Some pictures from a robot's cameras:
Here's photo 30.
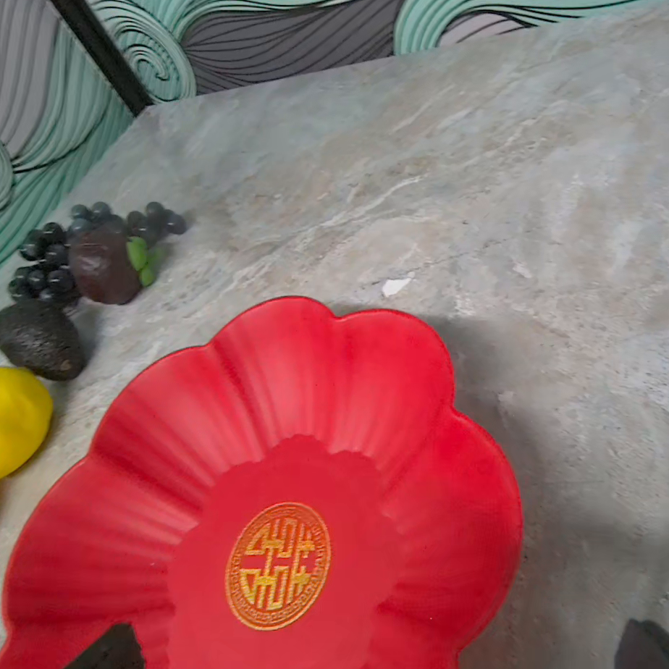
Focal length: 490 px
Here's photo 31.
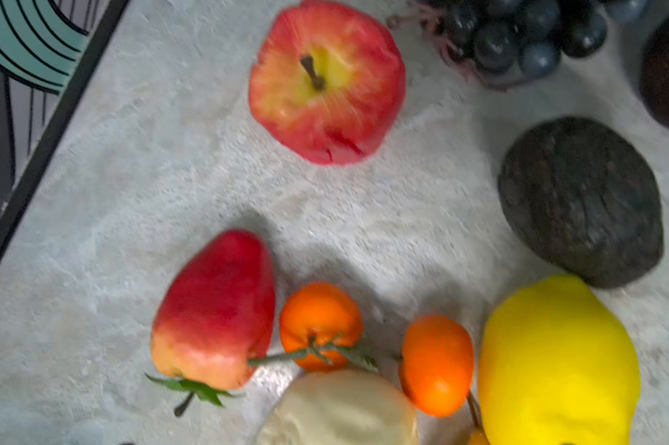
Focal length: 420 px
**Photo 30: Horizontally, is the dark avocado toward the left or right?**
left

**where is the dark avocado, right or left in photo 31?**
right

